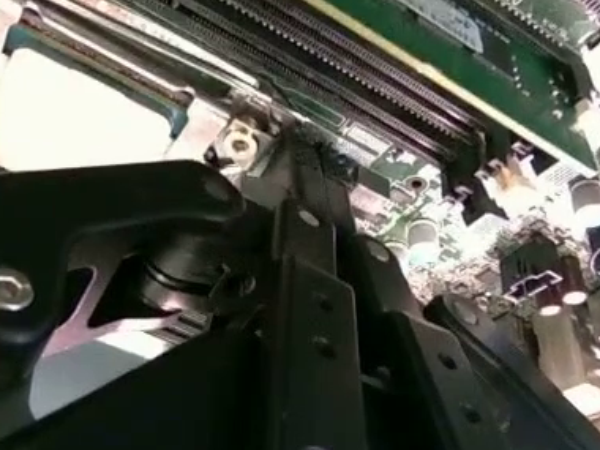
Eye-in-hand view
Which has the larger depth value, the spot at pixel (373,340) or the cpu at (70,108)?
The cpu at (70,108).
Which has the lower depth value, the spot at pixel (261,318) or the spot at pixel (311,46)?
The spot at pixel (261,318).
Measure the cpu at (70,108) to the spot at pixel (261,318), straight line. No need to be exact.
8 centimetres.
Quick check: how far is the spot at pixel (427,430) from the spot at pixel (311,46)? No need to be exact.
8 centimetres.
